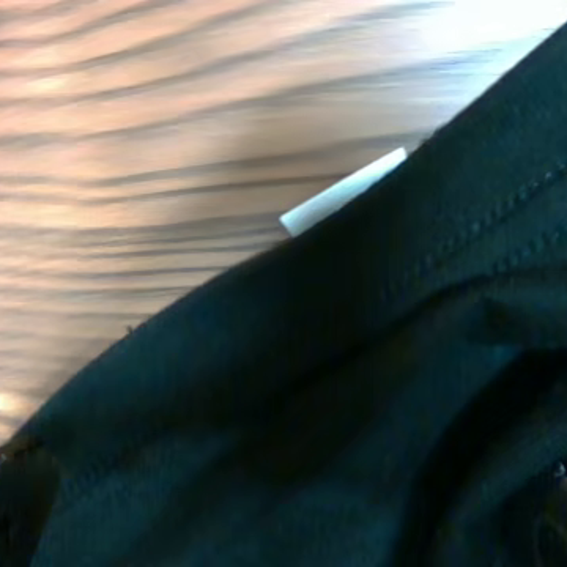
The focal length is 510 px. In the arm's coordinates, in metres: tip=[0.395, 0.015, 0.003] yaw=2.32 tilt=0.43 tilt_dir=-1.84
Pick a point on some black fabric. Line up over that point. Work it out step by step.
Black fabric: pixel (515, 322)
Going straight down, the gripper lands at: (289, 439)
Gap right in the picture ≈ 0.043 m
Gap up in the picture ≈ 0.027 m
Picture right, in the arm's axes = (cos(yaw), sin(yaw)) = (cos(2.32), sin(2.32)) = (-0.681, 0.732)
Picture up, in the arm's axes = (-sin(yaw), cos(yaw)) = (-0.732, -0.681)
Move = gap right * picture right + gap up * picture up = 0.043 * (-0.681, 0.732) + 0.027 * (-0.732, -0.681) = (-0.049, 0.013) m
Target = tip + move = (0.395, 0.015) + (-0.049, 0.013) = (0.346, 0.028) m
Distance to move = sqrt((-0.049)^2 + 0.013^2) = 0.051 m
Lined up to begin with (within 0.02 m)? 0.051 >= 0.02, so no
